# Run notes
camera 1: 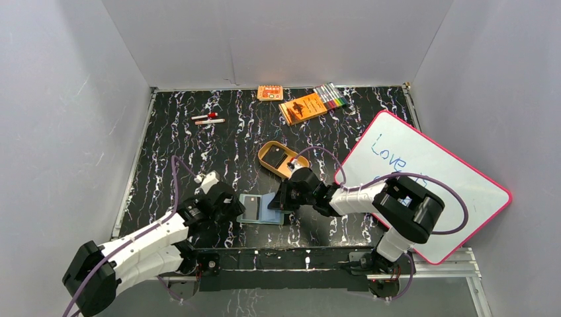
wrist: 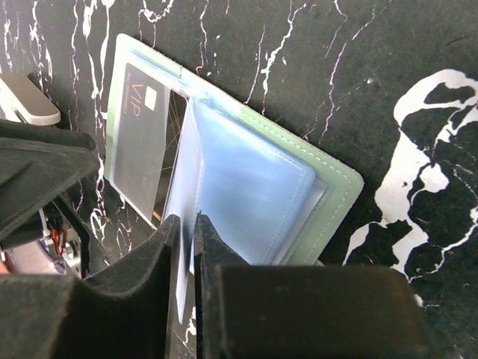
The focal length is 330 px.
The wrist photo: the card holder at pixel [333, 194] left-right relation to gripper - Right
